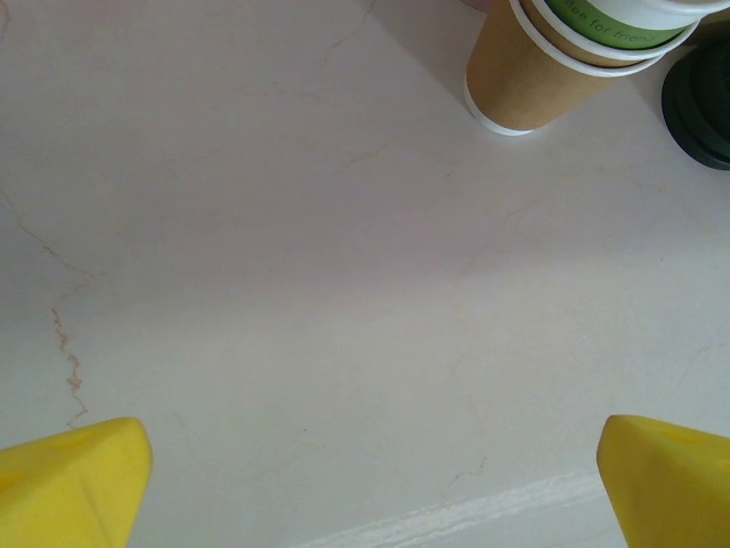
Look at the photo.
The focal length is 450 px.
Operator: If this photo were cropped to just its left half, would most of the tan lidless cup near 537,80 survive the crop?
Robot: No.
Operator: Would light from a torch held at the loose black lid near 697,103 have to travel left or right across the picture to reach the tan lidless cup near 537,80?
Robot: Left.
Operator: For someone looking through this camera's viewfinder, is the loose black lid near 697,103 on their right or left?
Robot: Right.
